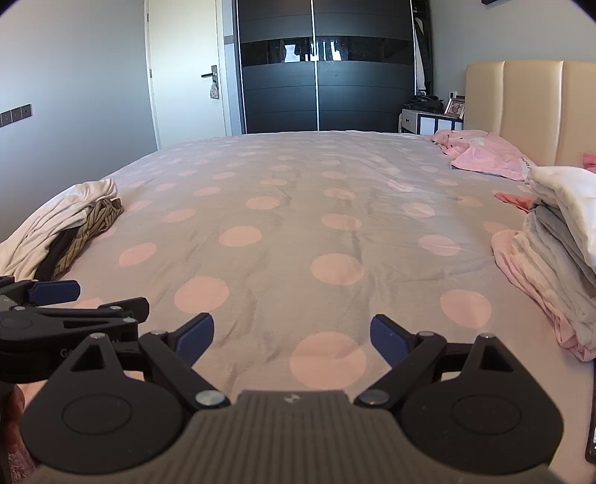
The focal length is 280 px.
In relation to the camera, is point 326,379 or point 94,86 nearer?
point 326,379

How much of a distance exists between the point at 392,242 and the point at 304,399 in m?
0.38

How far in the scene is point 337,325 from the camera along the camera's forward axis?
0.892 ft

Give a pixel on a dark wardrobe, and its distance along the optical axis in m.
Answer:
[320,67], 1.907 m

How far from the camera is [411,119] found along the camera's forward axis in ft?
4.94

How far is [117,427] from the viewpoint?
0.130 feet

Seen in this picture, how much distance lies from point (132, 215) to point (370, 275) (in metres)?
0.51

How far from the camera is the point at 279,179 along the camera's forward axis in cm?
68.3

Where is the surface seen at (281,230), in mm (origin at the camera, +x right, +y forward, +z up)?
(-27, 447, 34)

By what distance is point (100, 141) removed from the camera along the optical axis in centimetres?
153.8

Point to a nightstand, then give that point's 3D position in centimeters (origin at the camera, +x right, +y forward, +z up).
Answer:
(428,119), at (76.4, 136.3, 77.2)

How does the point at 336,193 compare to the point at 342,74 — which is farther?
the point at 342,74

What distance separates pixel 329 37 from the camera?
1759mm

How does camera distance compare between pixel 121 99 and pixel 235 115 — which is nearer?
pixel 121 99

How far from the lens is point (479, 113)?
42.55 inches

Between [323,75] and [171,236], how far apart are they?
82.75 inches

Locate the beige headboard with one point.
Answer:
(522, 101)

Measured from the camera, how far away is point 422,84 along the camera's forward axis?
180.2cm

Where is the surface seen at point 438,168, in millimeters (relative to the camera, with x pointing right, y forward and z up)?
(442, 770, 263)

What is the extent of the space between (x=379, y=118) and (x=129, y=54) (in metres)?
2.22
